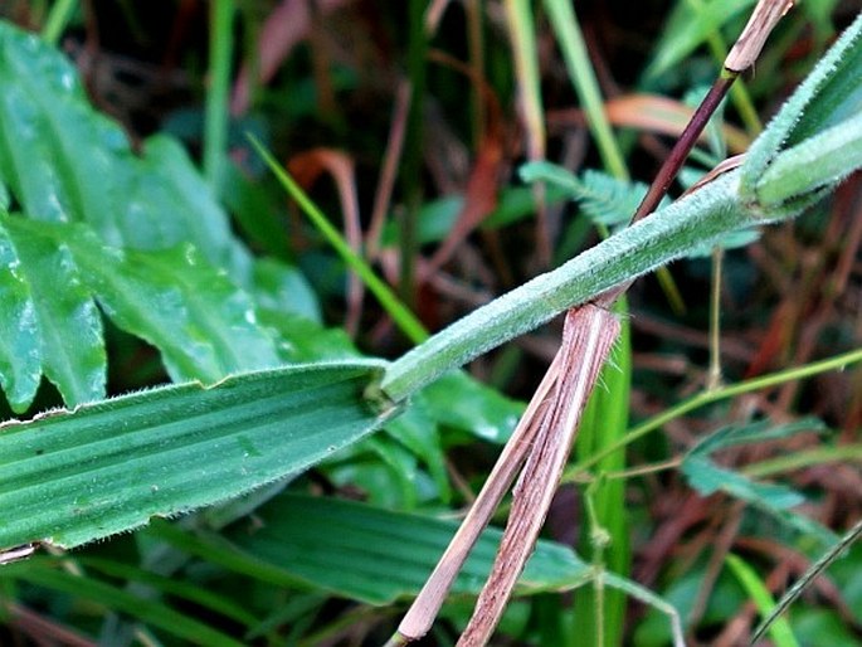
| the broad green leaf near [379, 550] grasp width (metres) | 0.021 |
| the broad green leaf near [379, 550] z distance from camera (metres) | 0.359 |
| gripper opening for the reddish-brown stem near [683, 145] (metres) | 0.003 |
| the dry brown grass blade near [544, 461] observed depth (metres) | 0.269 |
